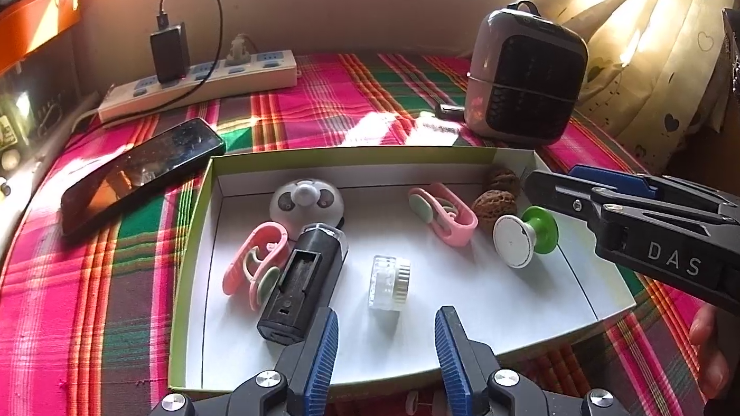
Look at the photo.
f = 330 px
1. After a quarter turn clockwise of the image, which of the black smartphone or the white ribbed cap @ (x=389, y=282) lies closer to the right edge?
A) the black smartphone B) the white ribbed cap
A)
2. If the arm is centered on the black smartphone and needs to be centered on the white ribbed cap @ (x=389, y=282), does it move right or left in the camera view?
A) left B) right
B)
3. Along the camera's left-right direction, which way would the white ribbed cap @ (x=389, y=282) have to move to get closer to the black smartphone: right or left?
A) left B) right
A)
